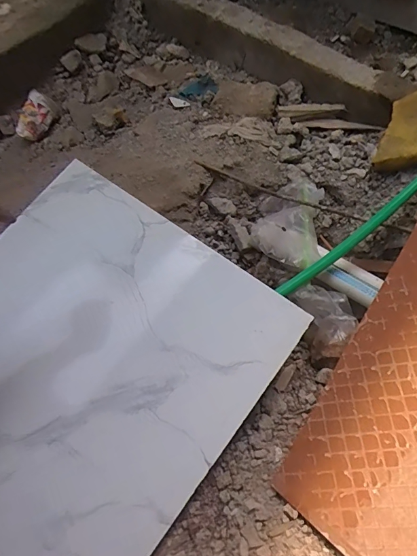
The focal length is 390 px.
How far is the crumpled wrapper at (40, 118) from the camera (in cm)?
86.3
